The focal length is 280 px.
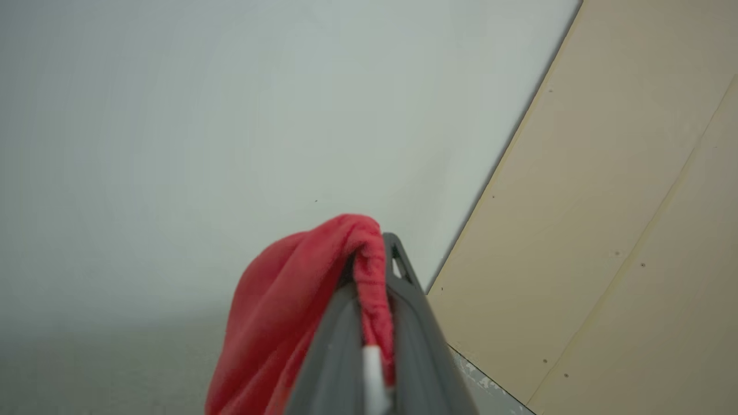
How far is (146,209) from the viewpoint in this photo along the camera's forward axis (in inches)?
15.70

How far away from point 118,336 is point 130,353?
0.044m

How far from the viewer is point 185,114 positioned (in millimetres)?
387

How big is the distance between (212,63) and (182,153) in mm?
133

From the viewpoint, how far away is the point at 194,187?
43.1 cm

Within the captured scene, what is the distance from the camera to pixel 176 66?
1.183ft

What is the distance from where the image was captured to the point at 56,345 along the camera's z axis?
370mm

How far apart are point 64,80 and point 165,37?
0.389 feet

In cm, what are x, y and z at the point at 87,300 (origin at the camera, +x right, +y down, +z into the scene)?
(-39.5, 14.3, 38.3)

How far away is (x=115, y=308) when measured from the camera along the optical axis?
1.354ft

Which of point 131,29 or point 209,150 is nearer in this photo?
point 131,29

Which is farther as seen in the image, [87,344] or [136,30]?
[87,344]

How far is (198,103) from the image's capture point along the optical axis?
1.288ft

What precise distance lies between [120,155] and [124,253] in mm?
144

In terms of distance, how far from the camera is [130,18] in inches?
12.25

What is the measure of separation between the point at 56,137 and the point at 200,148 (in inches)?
6.11

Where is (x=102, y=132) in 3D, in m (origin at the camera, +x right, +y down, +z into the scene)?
(-0.323, -0.081, 0.334)

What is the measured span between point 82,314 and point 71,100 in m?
0.296

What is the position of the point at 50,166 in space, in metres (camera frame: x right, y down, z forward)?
(-0.367, -0.038, 0.310)

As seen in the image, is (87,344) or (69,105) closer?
(69,105)

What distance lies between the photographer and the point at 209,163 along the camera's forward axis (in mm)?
429
